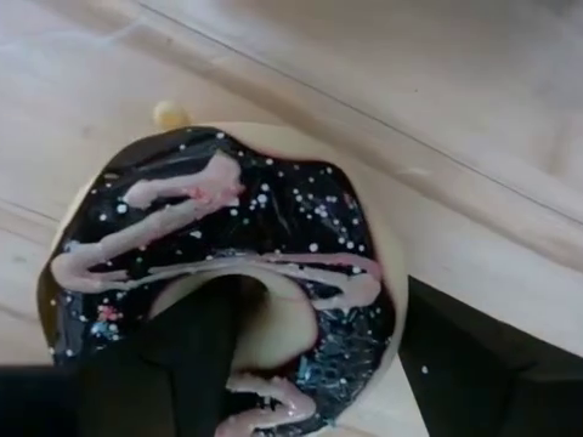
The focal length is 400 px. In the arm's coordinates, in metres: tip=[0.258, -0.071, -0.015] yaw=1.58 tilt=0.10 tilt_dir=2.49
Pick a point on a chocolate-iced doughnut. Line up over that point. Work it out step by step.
Chocolate-iced doughnut: at (228, 199)
Where the gripper would land: (314, 288)
Offset right in the image: about -0.021 m
Offset up in the image: about 0.032 m
Image right, in the arm's axes = (cos(yaw), sin(yaw)) = (cos(1.58), sin(1.58)) = (-0.009, 1.000)
Image up, in the arm's axes = (-sin(yaw), cos(yaw)) = (-1.000, -0.009)
Move = offset right * image right + offset up * image up = -0.021 * (-0.009, 1.000) + 0.032 * (-1.000, -0.009) = (-0.032, -0.021) m
Goal = tip + move = (0.258, -0.071) + (-0.032, -0.021) = (0.226, -0.092) m
Length of the move = sqrt((-0.032)^2 + (-0.021)^2) = 0.038 m
Lined up before moving (within 0.02 m)? 0.038 >= 0.02, so no
